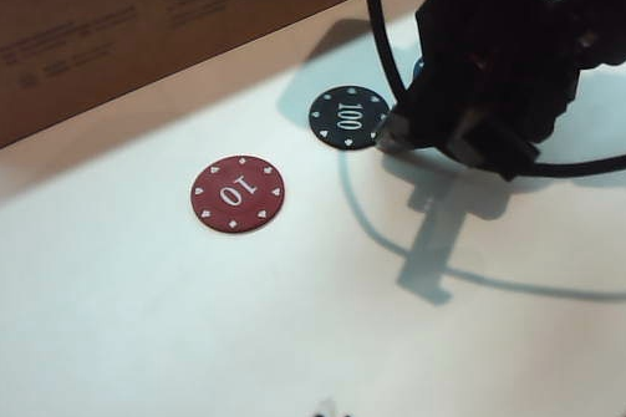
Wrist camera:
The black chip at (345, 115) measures 33 mm across.
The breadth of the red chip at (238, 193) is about 39 mm.
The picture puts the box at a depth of 233 mm.
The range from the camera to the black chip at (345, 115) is 265 mm.
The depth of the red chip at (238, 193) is 237 mm.
